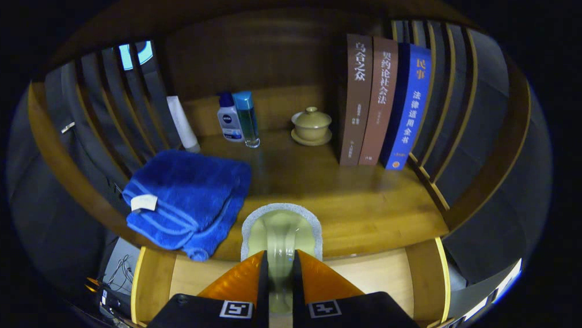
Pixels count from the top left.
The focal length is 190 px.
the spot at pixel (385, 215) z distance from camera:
24.7 cm
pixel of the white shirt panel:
not found
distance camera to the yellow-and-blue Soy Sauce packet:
not in the image
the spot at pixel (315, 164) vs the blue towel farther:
the spot at pixel (315, 164)
